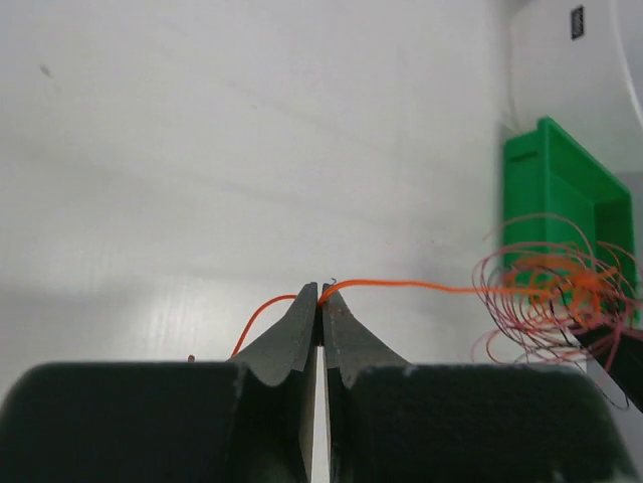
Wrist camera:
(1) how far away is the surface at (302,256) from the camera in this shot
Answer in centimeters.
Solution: 32.1 cm
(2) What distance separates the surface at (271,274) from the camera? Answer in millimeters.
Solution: 302 mm
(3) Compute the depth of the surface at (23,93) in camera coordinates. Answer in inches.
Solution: 8.7 in
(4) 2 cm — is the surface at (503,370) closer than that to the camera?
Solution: no
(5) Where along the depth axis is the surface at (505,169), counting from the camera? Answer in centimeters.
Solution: 54.8 cm
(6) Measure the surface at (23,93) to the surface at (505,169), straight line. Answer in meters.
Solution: 0.549 m
